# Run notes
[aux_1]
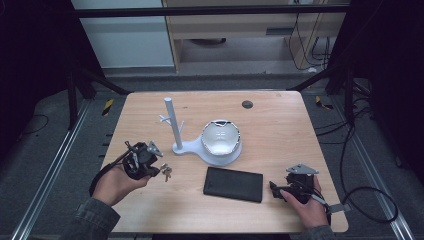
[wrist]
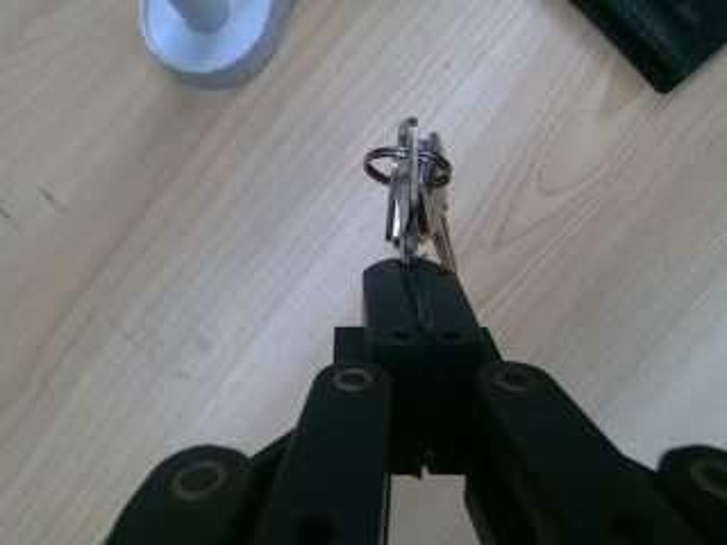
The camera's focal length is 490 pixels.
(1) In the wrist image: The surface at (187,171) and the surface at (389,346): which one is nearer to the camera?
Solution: surface at (389,346)
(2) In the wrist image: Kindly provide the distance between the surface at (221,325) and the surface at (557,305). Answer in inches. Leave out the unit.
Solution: 5.6
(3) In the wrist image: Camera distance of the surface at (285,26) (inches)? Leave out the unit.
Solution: 8.6
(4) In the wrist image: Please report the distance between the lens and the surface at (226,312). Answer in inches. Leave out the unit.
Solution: 8.4
